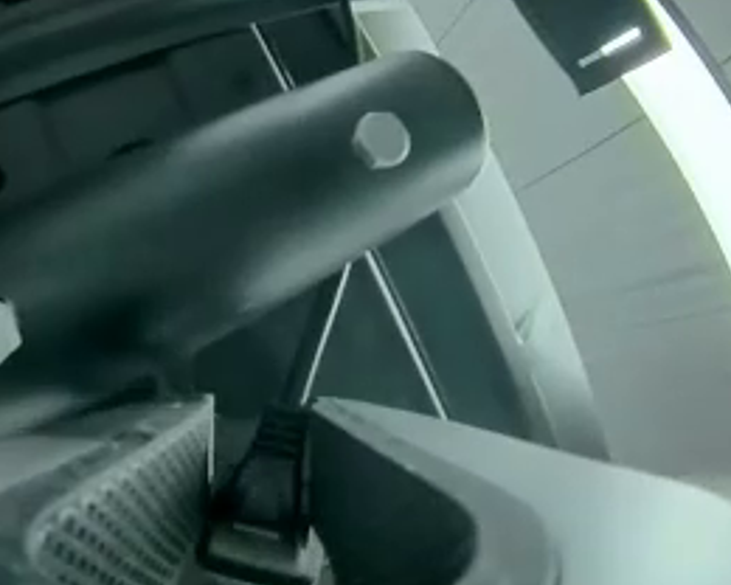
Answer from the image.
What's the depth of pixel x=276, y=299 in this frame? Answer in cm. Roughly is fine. About 10 centimetres
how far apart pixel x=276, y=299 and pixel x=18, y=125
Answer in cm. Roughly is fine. About 10 centimetres
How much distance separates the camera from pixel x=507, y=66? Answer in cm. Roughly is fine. About 144 centimetres
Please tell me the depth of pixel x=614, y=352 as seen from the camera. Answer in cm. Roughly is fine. About 179 centimetres
